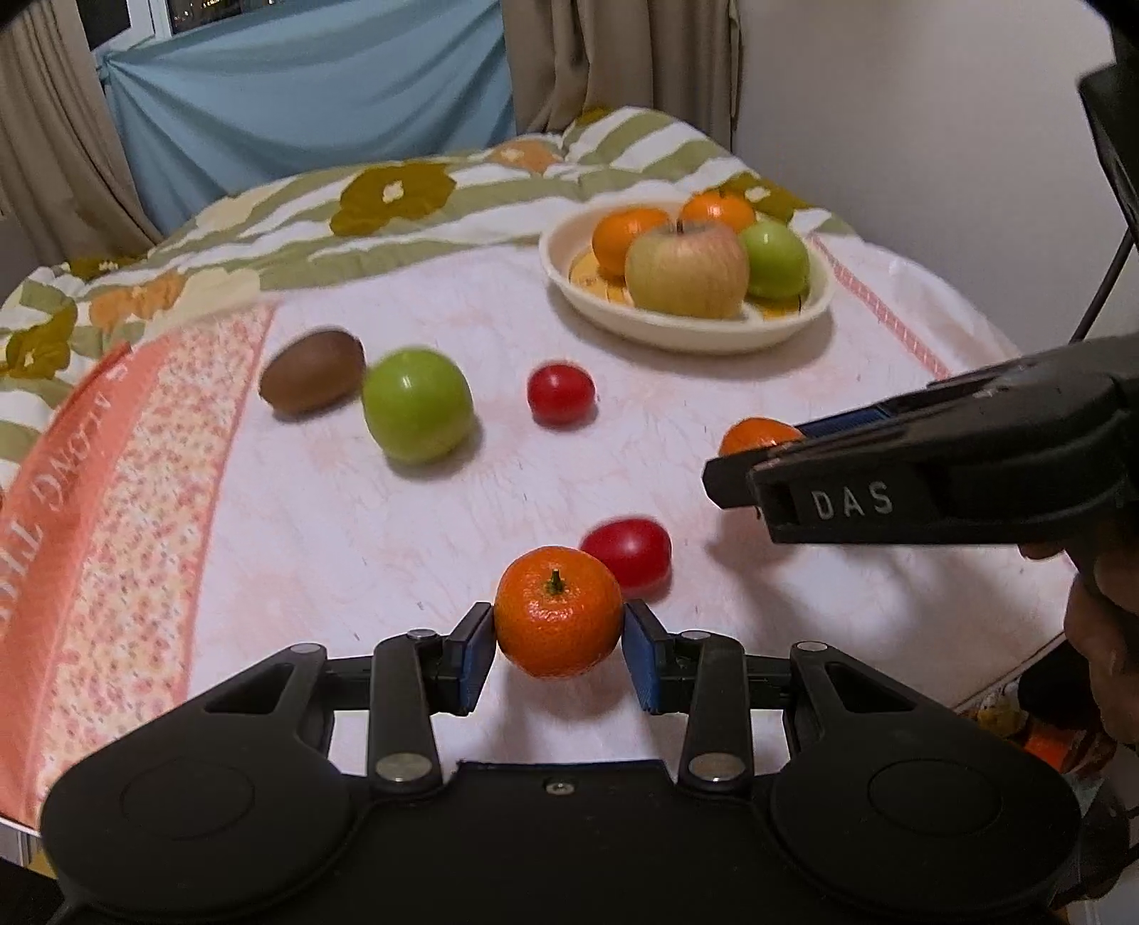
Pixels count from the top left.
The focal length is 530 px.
Input: Suppose a hand passes sideways just in front of the lens, blocking the green apple at pixel 417,396 later than the russet apple at pixel 690,271. From which side, left or right, did it enter?
A: right
B: left
Output: A
Input: If you widened the canvas to add room next to the russet apple at pixel 690,271 on the side away from the green apple at pixel 417,396, which edge would you extend, left or right?
A: right
B: left
Output: A
